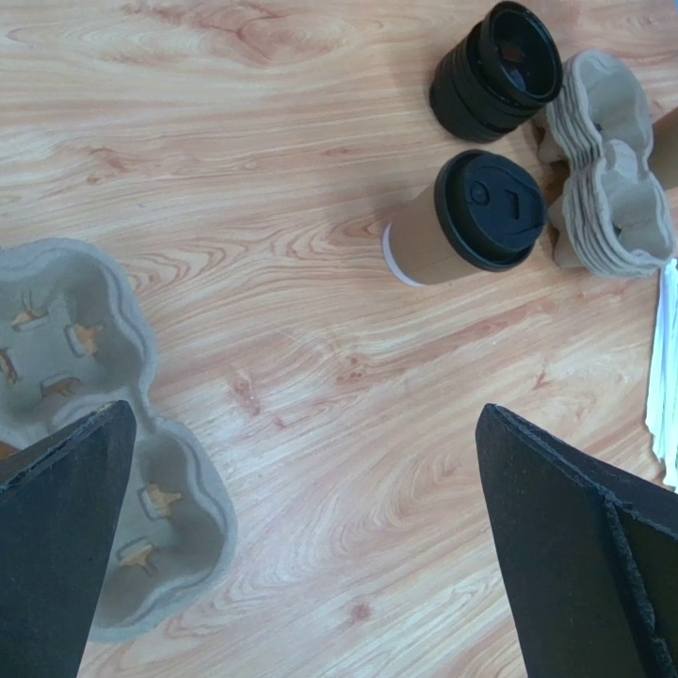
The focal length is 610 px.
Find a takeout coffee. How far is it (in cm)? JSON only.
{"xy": [467, 216], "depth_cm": 40.5}
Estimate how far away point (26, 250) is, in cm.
32.8
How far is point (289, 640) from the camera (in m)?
0.395
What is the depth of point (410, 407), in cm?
47.7
